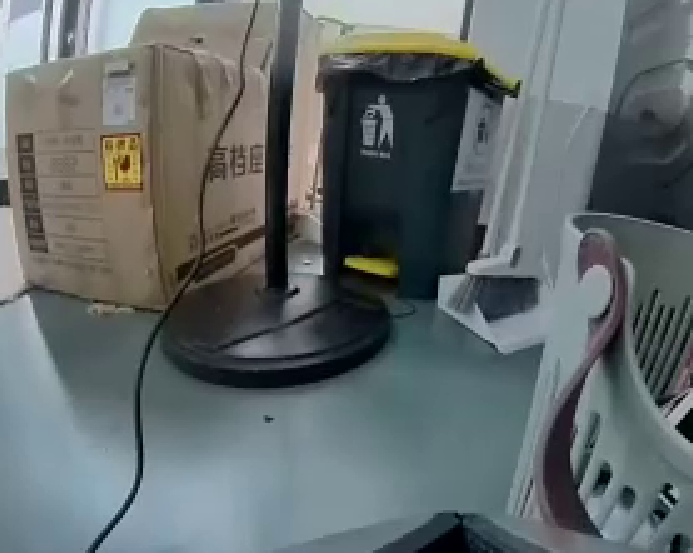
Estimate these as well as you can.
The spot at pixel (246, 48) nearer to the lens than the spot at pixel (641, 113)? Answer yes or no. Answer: No.
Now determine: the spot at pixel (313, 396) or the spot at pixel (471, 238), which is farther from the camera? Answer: The spot at pixel (471, 238).
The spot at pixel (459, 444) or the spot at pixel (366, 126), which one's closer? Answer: The spot at pixel (459, 444).
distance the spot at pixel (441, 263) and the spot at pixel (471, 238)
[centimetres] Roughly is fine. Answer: 13 cm.
